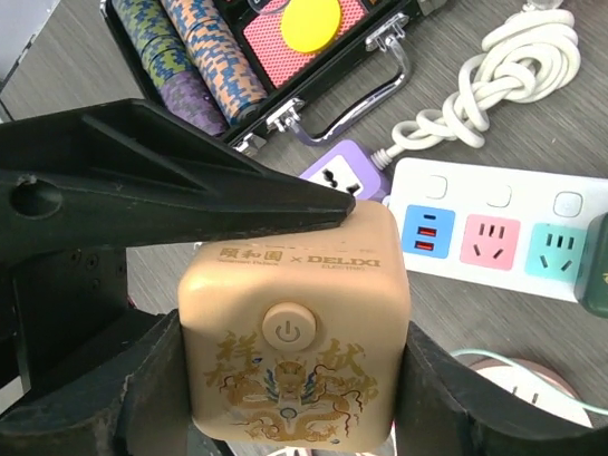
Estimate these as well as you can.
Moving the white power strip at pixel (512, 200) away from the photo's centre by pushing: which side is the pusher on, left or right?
Left
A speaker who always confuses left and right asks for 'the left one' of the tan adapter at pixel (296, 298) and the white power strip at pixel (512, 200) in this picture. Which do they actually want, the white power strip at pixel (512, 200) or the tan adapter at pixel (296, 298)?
The white power strip
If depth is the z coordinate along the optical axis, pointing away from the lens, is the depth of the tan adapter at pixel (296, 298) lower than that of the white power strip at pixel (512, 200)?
Yes
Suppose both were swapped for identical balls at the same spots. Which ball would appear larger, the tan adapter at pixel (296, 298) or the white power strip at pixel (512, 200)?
The tan adapter
